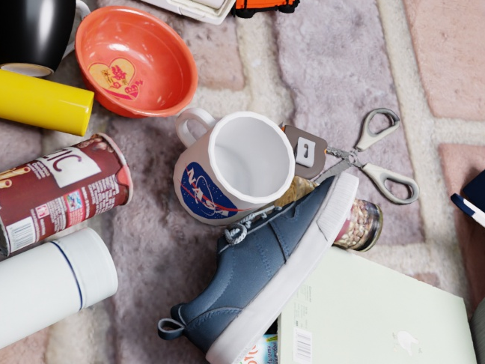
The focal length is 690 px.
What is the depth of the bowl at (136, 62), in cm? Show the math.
Opposite edges: (77, 61), (195, 61)
Real size ~ 11.8 cm
Apparent size = 195 - 77 = 118 px
Distance = focal length * real size / apparent size = 690 * 11.8 / 118 = 69.0 cm
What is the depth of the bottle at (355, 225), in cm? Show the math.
Opposite edges: (275, 200), (378, 237)
Real size ~ 11.7 cm
Apparent size = sqrt((378 - 275)**2 + (237 - 200)**2) = 109 px
Distance = focal length * real size / apparent size = 690 * 11.7 / 109 = 74.1 cm
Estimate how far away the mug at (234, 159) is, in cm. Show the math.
Opposite edges: (175, 166), (295, 166)
Real size ~ 11.9 cm
Apparent size = 295 - 175 = 120 px
Distance = focal length * real size / apparent size = 690 * 11.9 / 120 = 68.4 cm
